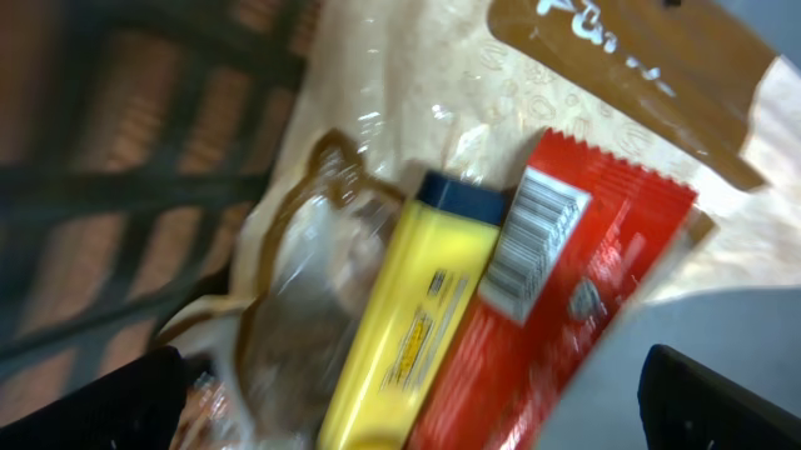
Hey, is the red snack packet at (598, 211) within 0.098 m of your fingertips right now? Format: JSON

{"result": true}

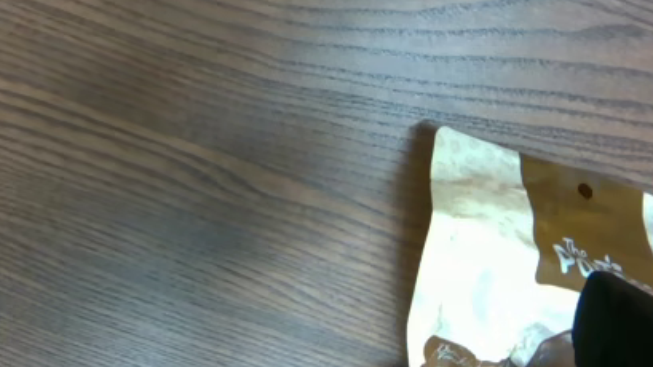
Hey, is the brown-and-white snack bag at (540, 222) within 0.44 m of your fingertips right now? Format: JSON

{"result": true}

